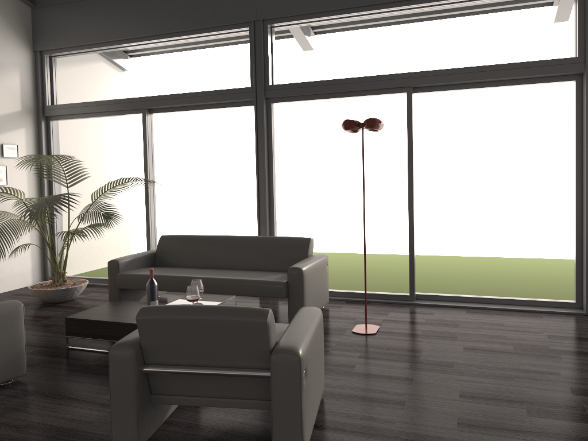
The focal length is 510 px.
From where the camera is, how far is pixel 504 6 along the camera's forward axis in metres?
6.43

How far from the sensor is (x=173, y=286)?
4816 mm

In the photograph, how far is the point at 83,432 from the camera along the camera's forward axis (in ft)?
8.79

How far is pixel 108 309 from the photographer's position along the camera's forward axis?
168 inches

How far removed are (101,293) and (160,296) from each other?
2.66 ft

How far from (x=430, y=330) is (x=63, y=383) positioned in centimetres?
285

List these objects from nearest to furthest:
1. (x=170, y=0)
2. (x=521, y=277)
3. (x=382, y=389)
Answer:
(x=382, y=389)
(x=170, y=0)
(x=521, y=277)

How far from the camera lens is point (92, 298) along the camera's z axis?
229 inches

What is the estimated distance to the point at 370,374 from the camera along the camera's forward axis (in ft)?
11.1

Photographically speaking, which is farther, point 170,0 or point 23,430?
point 170,0

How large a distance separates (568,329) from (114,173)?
21.9 feet

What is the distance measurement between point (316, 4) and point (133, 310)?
3.56m

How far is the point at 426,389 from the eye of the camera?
123 inches

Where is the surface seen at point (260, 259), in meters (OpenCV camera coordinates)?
(-0.34, 0.60, 5.22)

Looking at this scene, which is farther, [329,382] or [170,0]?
[170,0]

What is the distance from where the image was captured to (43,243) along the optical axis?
22.4 ft

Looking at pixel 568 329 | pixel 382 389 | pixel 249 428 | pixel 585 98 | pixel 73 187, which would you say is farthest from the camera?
pixel 73 187

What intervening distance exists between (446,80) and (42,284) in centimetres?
490

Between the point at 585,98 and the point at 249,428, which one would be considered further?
the point at 585,98

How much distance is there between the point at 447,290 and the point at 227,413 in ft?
12.0

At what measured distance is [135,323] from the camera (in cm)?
382

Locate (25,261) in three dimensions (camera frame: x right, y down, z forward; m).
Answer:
(-3.47, 0.78, 6.57)

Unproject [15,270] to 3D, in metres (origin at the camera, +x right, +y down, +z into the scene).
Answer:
(-3.52, 0.88, 6.43)
